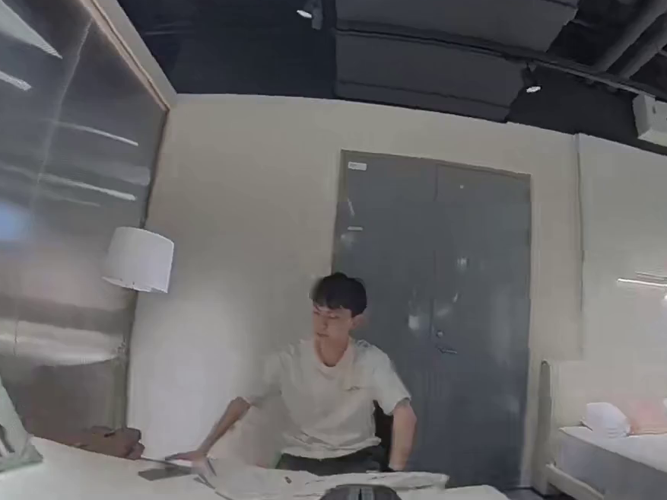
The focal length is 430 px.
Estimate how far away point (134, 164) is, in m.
2.598
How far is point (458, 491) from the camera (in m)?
1.218
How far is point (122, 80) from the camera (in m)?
2.220
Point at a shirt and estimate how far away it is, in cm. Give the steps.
Location: (328, 402)
Endpoints: (292, 346), (368, 448)
Size in pixels = √((368 - 292)² + (448 - 346)²) = 127 px
True size ≈ 49.8 cm
Depth = focal length × true size / size in pixels = 430 × 49.8 / 127 = 168.6 cm
